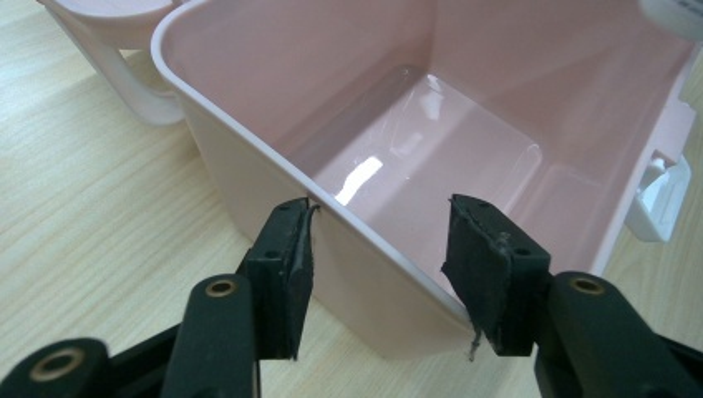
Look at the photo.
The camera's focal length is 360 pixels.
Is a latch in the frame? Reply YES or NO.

YES

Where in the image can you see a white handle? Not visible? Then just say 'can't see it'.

136,88

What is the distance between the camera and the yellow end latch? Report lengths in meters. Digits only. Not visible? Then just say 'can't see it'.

can't see it

